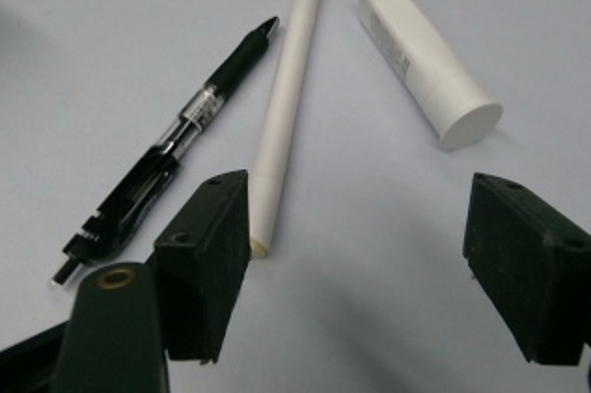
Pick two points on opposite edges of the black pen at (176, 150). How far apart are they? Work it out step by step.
Real size ≈ 13.1 cm
Endpoints: (62, 284), (269, 42)
Size in the image = √((269 − 62)² + (284 − 42)²) = 318 px
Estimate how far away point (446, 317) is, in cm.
13.9
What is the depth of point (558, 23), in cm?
21.0
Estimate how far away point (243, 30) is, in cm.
20.7
